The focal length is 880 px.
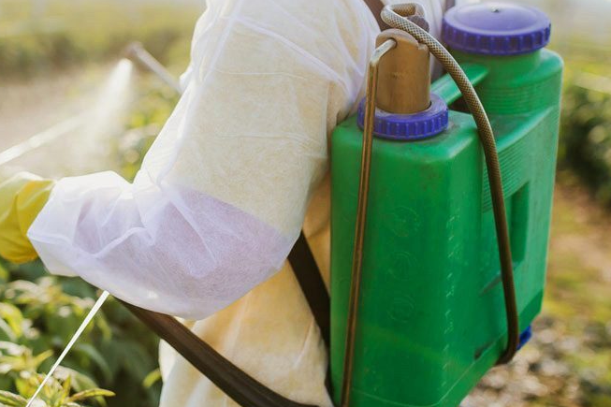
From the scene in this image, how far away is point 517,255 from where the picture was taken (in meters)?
1.62

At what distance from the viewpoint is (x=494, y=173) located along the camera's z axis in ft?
4.36

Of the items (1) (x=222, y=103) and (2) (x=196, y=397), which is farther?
(2) (x=196, y=397)

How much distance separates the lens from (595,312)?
5428 millimetres

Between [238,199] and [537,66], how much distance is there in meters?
0.65

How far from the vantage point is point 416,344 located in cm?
133

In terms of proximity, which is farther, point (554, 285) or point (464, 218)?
point (554, 285)

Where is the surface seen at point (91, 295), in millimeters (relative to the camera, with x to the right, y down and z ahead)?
(-633, 272, 2547)

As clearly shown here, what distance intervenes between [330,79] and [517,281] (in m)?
0.60

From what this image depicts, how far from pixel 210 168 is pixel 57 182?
0.92 feet

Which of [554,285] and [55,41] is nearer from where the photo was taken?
[554,285]

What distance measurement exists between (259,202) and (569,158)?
9.02 meters

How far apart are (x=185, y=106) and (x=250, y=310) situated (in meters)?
0.37

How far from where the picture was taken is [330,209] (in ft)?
4.57

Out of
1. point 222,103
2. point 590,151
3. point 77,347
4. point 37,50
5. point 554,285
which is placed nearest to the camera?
point 222,103

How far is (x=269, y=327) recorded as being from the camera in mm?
1472

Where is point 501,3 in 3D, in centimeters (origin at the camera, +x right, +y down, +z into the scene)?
(34, -35, 161)

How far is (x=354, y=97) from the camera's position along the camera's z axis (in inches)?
53.9

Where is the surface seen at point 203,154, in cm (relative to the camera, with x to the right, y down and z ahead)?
(-14, -7, 122)

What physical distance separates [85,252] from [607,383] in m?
3.67

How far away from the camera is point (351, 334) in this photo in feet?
4.46

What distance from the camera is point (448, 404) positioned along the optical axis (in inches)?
56.3

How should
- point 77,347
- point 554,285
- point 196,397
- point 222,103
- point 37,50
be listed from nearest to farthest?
point 222,103 → point 196,397 → point 77,347 → point 554,285 → point 37,50
